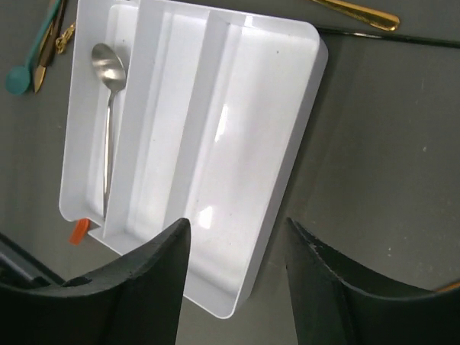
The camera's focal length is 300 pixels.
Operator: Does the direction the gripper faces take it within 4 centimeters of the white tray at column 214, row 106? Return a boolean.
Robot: false
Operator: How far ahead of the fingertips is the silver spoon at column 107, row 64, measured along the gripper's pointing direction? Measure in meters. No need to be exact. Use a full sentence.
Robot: In the pointing direction, the distance still to close between the jaws and the silver spoon at column 107, row 64 is 0.23 meters.
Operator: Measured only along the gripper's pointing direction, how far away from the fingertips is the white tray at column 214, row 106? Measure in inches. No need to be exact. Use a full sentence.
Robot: The gripper's remaining advance to be level with the white tray at column 214, row 106 is 7 inches.
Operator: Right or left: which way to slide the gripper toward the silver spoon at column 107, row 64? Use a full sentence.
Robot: To bring the tool in line with the silver spoon at column 107, row 64, nudge it left.
